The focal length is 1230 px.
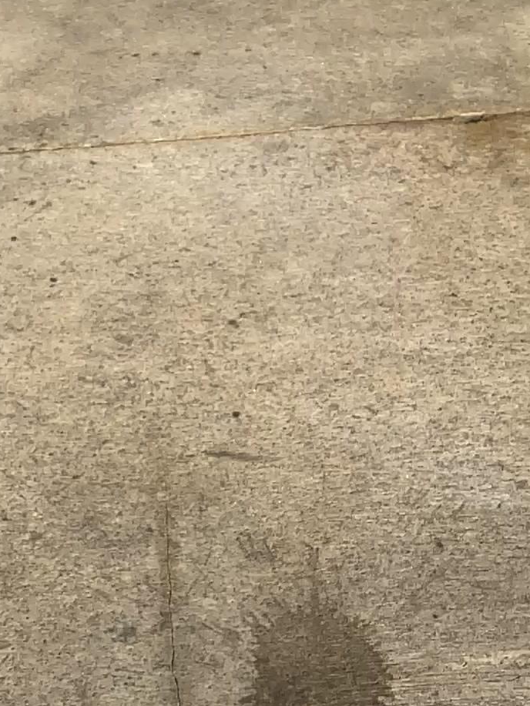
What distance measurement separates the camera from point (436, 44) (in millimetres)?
2640

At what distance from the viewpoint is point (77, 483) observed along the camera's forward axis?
5.13 feet

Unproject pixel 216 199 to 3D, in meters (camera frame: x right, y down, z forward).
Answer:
(-0.08, -0.27, 2.13)

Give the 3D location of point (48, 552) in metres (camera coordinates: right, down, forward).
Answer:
(-0.26, 0.24, 1.47)

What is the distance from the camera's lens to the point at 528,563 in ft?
4.83

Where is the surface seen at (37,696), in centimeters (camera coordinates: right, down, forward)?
(-24, 36, 130)

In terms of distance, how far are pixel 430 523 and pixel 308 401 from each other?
27 centimetres

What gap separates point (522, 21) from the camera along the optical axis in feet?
8.98

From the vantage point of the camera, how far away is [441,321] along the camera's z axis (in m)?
1.85

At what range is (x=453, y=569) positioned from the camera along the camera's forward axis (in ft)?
4.80

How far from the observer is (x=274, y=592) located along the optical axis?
4.68 feet

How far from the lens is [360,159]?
7.36 ft

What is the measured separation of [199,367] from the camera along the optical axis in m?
1.76
